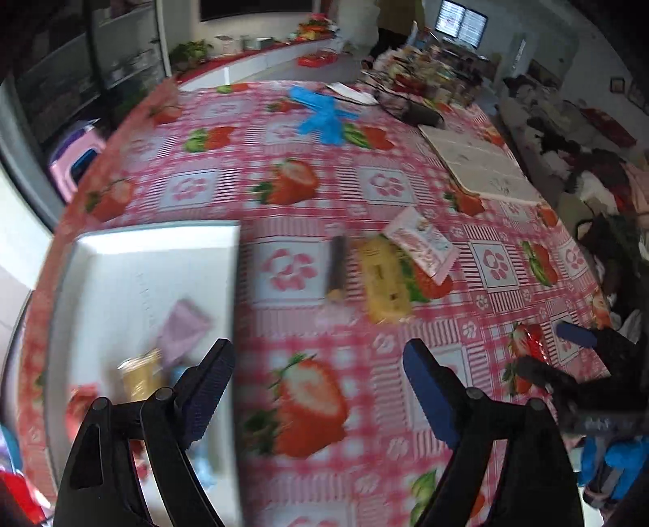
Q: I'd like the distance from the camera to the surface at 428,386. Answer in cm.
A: 8.5 centimetres
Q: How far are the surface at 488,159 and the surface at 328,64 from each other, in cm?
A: 284.2 centimetres
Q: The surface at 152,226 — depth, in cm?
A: 19.6 centimetres
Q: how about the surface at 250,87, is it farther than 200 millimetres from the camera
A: yep
